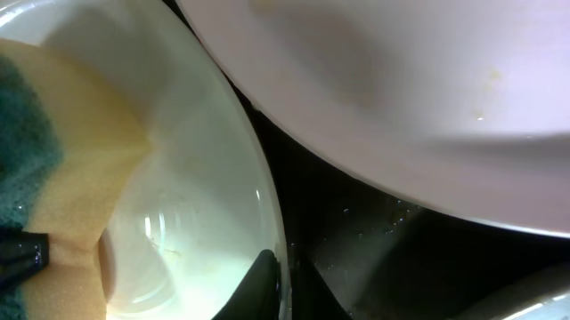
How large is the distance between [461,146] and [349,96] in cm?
3.4

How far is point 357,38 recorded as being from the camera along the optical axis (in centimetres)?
8.0

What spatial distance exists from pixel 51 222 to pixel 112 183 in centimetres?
2.6

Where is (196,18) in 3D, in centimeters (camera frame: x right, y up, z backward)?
(-2.6, 4.2, -8.6)

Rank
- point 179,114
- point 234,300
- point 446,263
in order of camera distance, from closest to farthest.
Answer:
point 234,300, point 446,263, point 179,114

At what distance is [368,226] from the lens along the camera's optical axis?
0.092m

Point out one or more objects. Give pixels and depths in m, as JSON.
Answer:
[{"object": "back plate", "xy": [401, 89], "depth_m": 0.080}]

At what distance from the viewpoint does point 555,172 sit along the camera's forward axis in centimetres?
7.3

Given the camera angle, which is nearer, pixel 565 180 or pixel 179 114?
pixel 565 180

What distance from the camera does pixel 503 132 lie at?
2.96 inches

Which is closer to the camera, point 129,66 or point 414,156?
point 414,156

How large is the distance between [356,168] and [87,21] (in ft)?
0.365

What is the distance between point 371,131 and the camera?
0.275 ft

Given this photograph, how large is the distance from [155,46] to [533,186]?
12.2 cm

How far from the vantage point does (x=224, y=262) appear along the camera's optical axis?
0.111 meters

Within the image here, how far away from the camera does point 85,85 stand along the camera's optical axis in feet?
0.361

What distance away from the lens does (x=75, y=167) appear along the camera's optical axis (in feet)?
0.346

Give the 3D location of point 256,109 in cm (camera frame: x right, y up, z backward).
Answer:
(-0.9, 1.6, -9.4)
